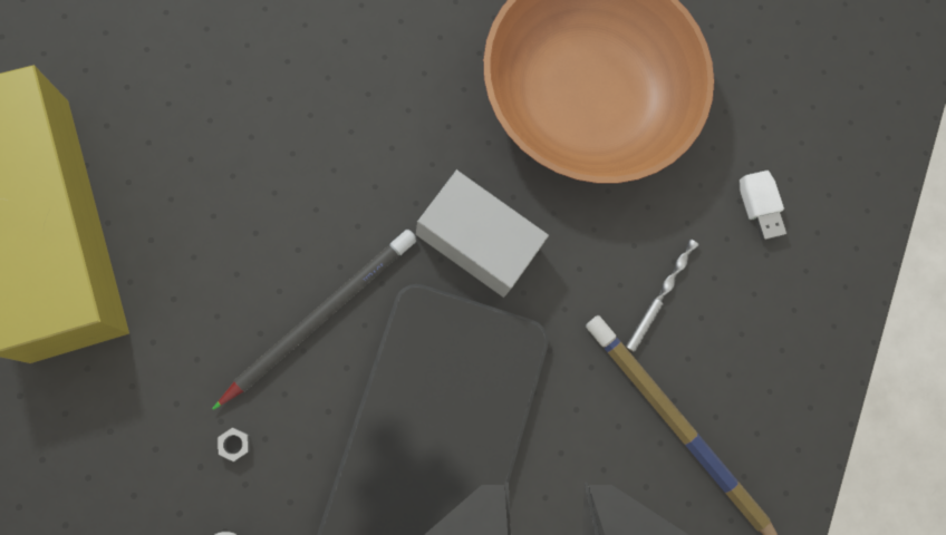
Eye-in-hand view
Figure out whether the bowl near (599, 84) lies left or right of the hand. The bowl near (599, 84)? right.
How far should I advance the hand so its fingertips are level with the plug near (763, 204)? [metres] Looks like 0.29 metres.
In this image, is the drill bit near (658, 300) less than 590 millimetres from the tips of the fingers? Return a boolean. true
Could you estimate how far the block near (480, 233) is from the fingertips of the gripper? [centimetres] 25 centimetres away.
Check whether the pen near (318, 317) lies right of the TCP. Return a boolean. false
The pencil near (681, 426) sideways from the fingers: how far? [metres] Something like 0.08 metres to the right.
